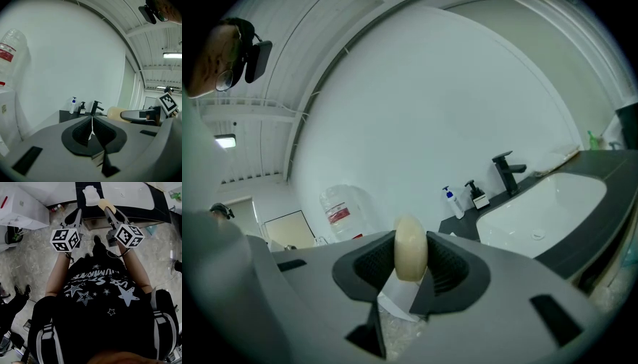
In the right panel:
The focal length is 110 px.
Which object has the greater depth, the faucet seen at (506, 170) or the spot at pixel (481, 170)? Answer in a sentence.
The spot at pixel (481, 170) is further.

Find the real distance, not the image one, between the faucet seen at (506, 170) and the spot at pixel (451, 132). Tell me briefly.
Estimated: 12.3 in.

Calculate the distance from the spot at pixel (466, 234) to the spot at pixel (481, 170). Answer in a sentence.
I'd say 12.3 in.

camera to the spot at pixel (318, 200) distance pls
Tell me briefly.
Roughly 49.1 in.

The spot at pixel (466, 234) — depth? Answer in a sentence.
Its depth is about 13.8 in.

